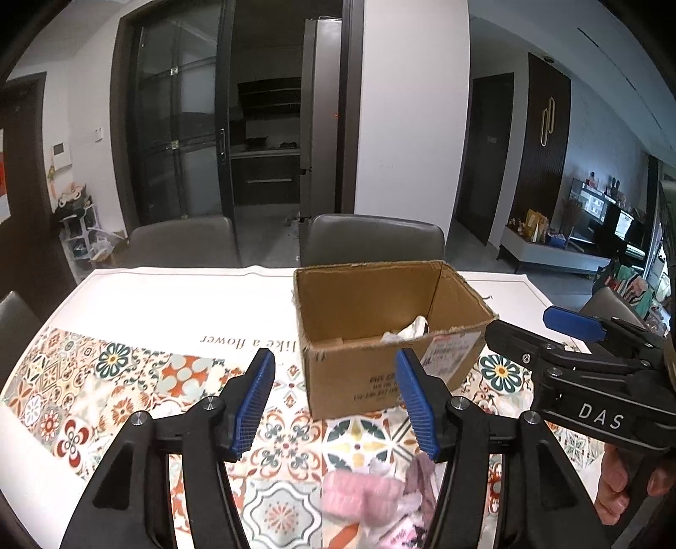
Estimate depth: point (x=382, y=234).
roughly 65.8 centimeters
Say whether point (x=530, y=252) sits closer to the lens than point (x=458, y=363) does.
nope
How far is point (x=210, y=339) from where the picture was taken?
roughly 42.6 centimeters
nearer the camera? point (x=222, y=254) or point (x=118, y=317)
point (x=118, y=317)
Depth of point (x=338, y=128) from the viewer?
roughly 121.8 centimeters
